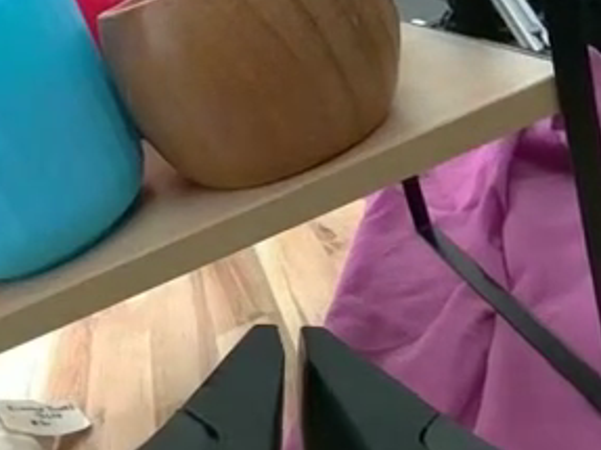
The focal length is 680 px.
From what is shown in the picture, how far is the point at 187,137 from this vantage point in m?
0.205

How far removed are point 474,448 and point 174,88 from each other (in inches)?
5.92

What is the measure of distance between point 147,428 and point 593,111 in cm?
27.2

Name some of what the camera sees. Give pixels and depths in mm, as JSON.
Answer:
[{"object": "wooden cups", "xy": [254, 59], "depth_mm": 187}]

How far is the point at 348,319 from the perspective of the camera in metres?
0.377

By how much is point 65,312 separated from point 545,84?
0.522 feet

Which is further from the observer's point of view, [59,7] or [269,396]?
[59,7]

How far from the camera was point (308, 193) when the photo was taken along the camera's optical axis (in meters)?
0.204

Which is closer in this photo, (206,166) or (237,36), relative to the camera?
(237,36)

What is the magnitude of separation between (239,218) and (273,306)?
0.236 metres

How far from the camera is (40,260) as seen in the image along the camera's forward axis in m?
0.206

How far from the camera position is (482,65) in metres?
0.238

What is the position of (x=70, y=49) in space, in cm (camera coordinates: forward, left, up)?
(19.8, 6.9, 5.3)

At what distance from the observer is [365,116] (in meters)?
0.208

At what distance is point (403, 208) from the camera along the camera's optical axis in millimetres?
464

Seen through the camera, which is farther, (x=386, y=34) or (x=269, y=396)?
(x=386, y=34)

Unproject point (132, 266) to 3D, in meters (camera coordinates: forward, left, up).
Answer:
(0.199, 0.050, -0.013)

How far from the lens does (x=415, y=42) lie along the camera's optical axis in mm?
292
